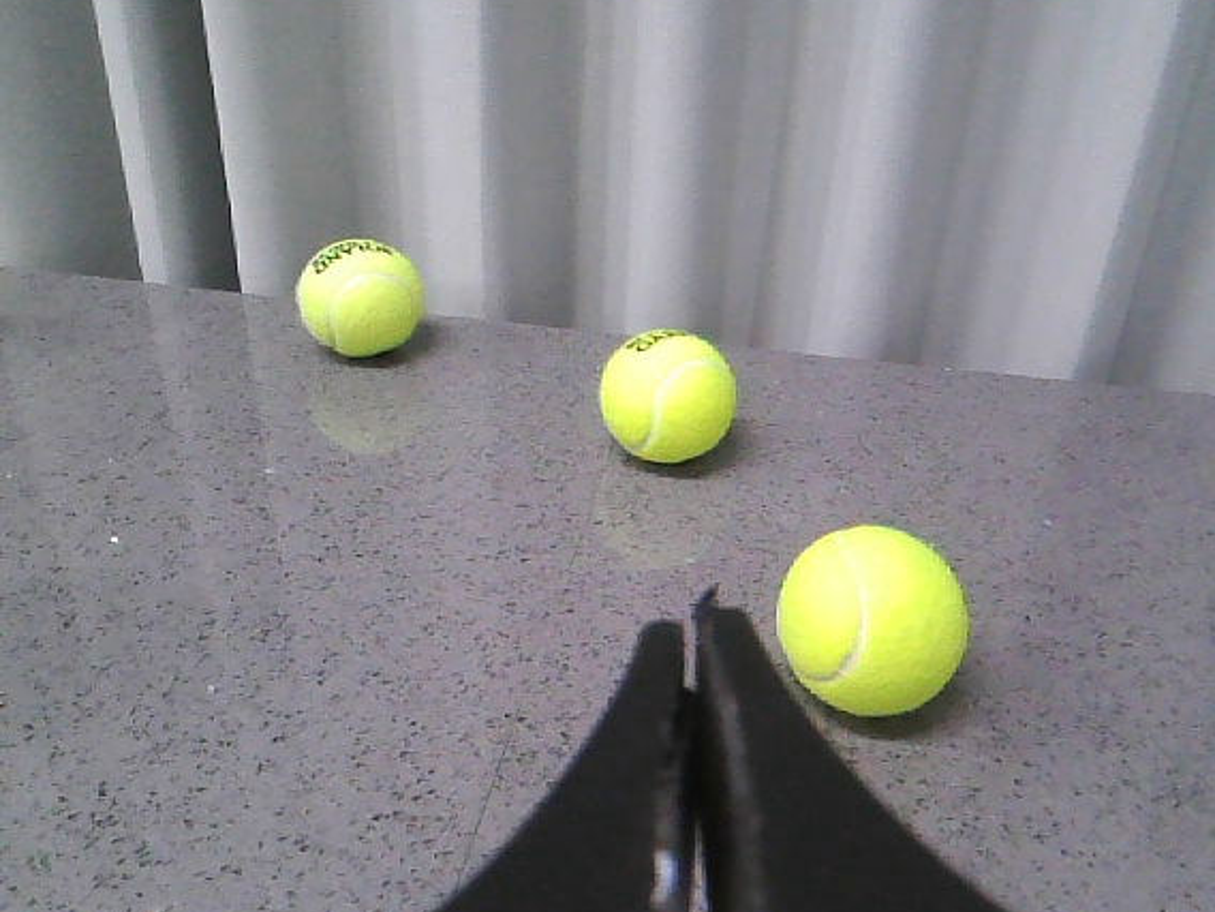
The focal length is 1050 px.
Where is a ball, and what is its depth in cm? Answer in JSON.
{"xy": [871, 617], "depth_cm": 35.3}
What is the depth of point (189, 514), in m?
0.47
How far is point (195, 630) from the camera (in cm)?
40.1
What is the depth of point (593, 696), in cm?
38.3
